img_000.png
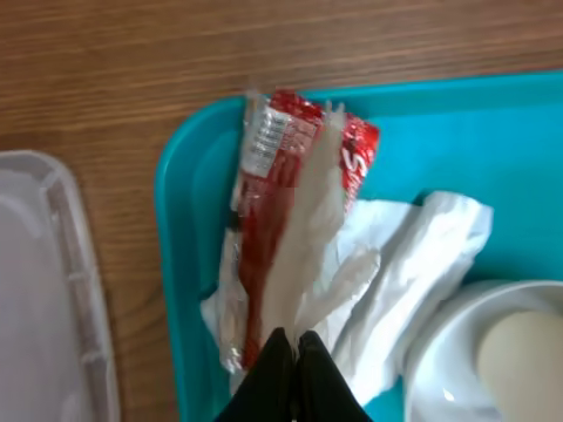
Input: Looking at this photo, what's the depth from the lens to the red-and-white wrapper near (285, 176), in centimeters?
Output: That's 17.5 cm.
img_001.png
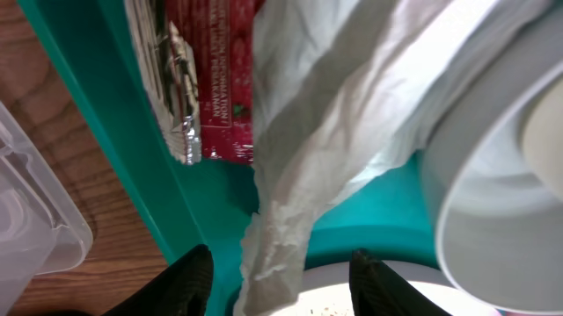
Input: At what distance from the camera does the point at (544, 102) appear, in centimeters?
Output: It's 10.2 cm away.
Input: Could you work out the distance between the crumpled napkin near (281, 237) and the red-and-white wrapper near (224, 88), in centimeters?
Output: Estimated: 4.8 cm.
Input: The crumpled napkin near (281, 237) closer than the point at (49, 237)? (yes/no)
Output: Yes
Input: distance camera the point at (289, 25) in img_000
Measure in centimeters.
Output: 20.3 cm from the camera.
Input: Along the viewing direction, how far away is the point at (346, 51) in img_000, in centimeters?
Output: Its depth is about 20.2 cm.
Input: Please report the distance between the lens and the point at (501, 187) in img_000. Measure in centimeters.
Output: Somewhere near 20.2 cm.
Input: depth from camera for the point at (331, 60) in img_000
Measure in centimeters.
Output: Maybe 20.3 cm.
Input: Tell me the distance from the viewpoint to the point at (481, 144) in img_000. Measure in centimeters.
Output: About 20.0 cm from the camera.
